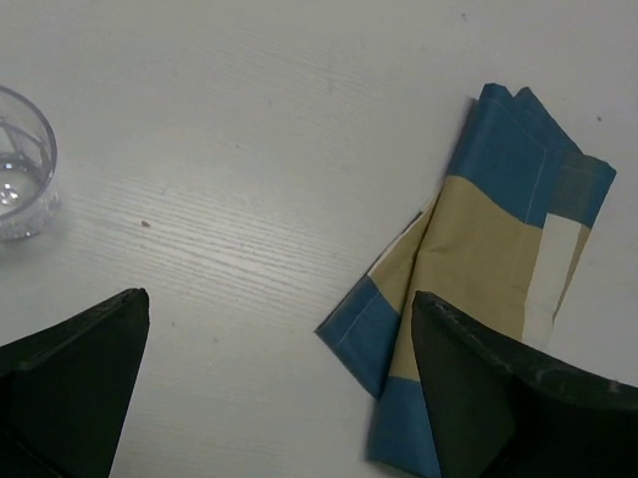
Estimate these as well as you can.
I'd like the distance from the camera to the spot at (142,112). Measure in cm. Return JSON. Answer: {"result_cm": 38.0}
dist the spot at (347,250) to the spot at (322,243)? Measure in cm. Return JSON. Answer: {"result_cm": 2.4}
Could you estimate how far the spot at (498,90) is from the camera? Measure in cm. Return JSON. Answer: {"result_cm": 48.9}
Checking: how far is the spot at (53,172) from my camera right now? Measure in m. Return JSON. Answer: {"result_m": 0.272}
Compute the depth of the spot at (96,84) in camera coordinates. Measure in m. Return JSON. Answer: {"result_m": 0.371}
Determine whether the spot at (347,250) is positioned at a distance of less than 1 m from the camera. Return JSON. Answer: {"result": true}
